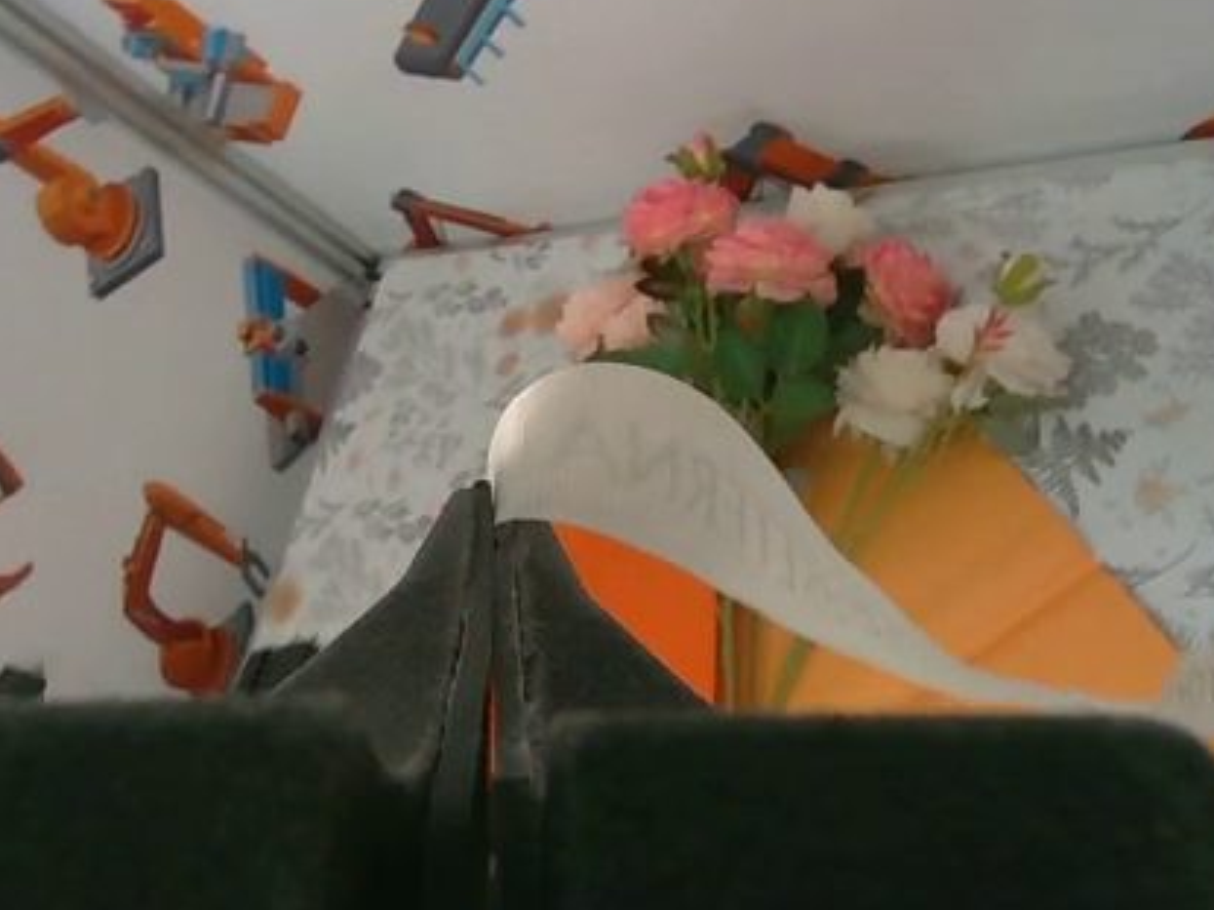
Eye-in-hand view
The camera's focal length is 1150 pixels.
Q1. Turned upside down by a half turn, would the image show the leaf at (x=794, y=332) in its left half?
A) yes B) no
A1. A)

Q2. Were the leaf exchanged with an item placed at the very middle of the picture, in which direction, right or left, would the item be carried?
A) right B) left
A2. A)

